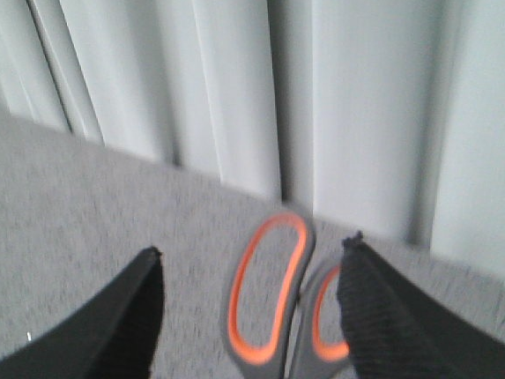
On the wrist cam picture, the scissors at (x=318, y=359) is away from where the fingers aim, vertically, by eighty-two millimetres down.
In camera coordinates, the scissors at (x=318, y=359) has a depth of one hundred ninety-five millimetres.
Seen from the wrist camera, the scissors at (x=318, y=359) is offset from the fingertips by twenty-nine millimetres to the right.
